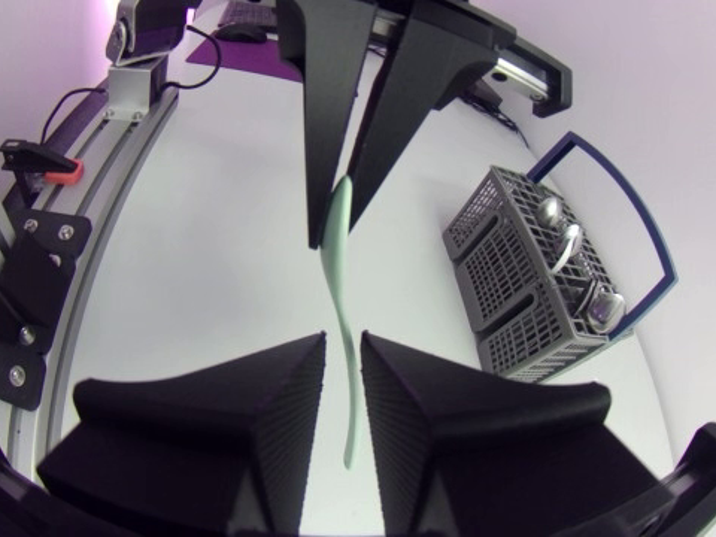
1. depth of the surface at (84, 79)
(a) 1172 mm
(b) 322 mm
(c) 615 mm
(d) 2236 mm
(a) 1172 mm
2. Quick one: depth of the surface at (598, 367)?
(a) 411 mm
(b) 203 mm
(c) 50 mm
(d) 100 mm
(a) 411 mm
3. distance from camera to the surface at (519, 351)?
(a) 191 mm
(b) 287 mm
(b) 287 mm
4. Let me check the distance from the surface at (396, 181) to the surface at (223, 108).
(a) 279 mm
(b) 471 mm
(a) 279 mm
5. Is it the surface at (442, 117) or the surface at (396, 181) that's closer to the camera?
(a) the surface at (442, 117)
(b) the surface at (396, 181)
(b) the surface at (396, 181)
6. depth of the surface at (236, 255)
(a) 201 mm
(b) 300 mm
(b) 300 mm
